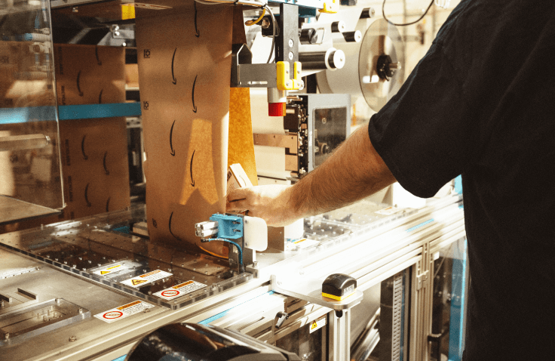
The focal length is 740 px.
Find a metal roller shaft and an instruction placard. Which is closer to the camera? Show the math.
Metal roller shaft: at (323, 60), depth: about 233.6 cm
Instruction placard: at (124, 311), depth: about 170.6 cm
Depths: 170.6 < 233.6
Closer to the camera: instruction placard
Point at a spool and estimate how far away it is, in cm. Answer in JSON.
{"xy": [366, 66], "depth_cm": 282.8}
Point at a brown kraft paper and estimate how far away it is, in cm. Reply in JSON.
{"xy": [185, 118], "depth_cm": 204.4}
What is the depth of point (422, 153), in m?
1.49
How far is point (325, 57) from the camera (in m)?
2.32
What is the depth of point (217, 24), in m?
1.95
